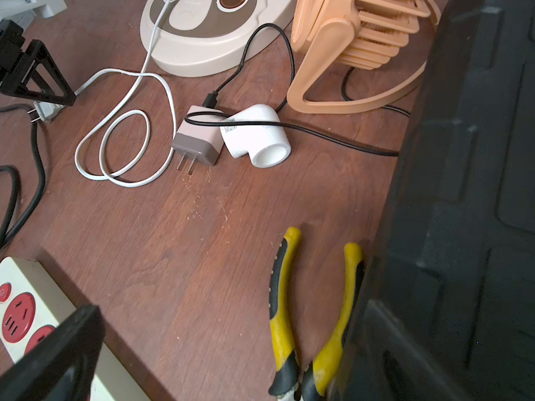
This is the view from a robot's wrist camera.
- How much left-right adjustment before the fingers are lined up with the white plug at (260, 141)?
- 18 millimetres to the right
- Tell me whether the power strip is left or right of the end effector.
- left
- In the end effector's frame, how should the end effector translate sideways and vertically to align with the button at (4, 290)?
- 216 millimetres to the left, 128 millimetres down
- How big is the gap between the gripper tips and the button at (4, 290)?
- approximately 277 millimetres
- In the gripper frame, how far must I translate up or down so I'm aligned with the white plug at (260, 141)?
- 5 millimetres up
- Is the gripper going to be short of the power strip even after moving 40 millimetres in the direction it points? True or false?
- true
